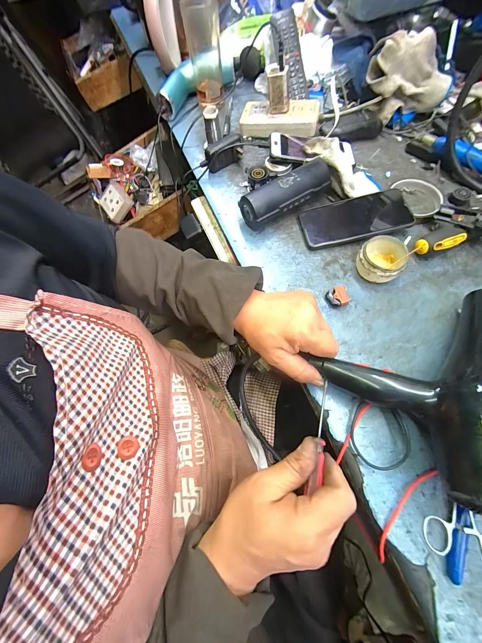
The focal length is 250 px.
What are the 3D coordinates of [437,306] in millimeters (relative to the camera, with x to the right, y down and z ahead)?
(273, -21, 344)

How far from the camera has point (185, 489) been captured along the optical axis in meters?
0.258

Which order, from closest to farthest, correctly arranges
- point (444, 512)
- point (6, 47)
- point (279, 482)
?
point (279, 482), point (444, 512), point (6, 47)

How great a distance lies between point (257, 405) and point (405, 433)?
0.714 feet

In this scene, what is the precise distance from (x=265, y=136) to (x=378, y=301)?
398 mm

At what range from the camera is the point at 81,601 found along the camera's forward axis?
15.0 centimetres

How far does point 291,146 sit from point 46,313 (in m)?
0.514

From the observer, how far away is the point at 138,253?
32.5 cm

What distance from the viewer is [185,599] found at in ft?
0.677

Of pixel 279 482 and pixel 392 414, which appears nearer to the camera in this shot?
pixel 279 482

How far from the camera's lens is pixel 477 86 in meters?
0.478

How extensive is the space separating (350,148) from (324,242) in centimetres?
25.0

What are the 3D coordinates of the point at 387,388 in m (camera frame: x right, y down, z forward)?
(0.154, 0.070, 0.260)

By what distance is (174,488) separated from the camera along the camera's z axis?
25.0 cm

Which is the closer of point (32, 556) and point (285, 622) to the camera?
point (32, 556)

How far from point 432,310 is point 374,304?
77 mm

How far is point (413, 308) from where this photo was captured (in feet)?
1.127

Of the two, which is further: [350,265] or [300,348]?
[350,265]

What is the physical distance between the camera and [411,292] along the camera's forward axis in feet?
1.162

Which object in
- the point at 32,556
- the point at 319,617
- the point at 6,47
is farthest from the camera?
the point at 6,47

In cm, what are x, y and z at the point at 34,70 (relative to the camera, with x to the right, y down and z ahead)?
(-100.3, -121.7, 120.0)

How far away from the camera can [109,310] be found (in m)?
0.235

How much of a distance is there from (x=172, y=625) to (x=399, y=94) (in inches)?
31.41
